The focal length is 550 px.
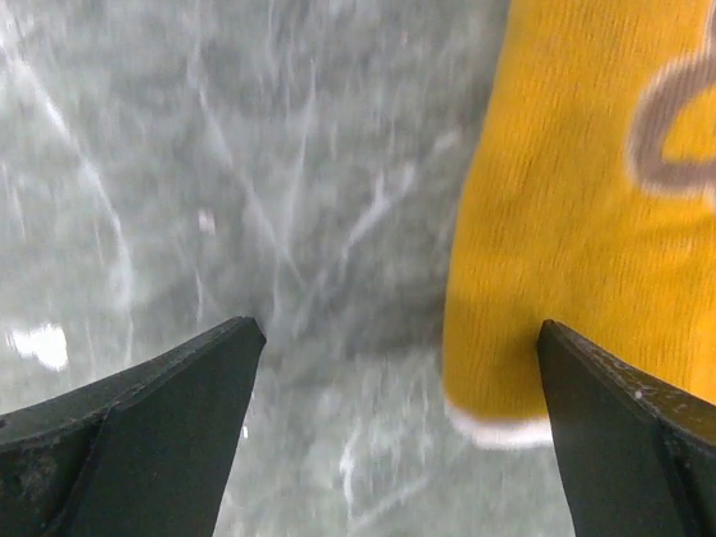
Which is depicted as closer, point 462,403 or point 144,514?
point 144,514

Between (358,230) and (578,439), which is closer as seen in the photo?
(578,439)

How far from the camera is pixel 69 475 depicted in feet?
0.25

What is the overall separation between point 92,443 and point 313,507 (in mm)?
107

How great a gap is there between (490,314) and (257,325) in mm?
64

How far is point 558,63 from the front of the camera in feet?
0.44

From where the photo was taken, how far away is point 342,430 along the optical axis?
168 mm

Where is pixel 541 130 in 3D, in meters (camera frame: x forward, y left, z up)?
(0.137, -0.047, 0.035)

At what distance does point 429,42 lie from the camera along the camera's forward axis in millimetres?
143

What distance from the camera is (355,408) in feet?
0.55

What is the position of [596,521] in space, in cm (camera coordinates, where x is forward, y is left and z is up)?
(10.0, -4.6, -4.8)

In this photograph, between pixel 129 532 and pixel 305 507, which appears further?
pixel 305 507

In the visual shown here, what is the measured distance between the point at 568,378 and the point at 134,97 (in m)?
0.12

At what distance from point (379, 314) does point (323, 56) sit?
7.1 centimetres

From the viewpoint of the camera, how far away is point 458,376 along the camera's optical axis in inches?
5.85

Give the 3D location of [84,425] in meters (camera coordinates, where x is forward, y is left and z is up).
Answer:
(0.082, 0.038, -0.022)

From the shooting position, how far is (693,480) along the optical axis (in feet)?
0.21

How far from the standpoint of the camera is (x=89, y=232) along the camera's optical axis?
0.483 feet

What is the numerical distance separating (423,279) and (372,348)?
0.99 inches

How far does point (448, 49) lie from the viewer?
0.14m

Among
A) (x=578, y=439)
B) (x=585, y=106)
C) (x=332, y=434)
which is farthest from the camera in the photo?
(x=332, y=434)

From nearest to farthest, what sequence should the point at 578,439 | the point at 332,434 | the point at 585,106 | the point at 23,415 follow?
1. the point at 23,415
2. the point at 578,439
3. the point at 585,106
4. the point at 332,434

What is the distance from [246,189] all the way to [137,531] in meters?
0.08
